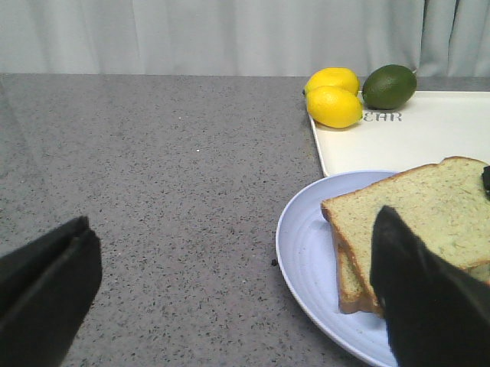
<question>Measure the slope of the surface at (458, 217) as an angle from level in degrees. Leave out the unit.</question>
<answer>22</answer>
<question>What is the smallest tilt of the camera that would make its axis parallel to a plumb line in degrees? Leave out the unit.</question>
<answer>53</answer>
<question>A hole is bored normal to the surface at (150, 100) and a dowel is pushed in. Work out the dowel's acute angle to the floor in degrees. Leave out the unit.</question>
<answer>90</answer>
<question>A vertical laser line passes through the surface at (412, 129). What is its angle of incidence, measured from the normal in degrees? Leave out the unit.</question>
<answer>1</answer>
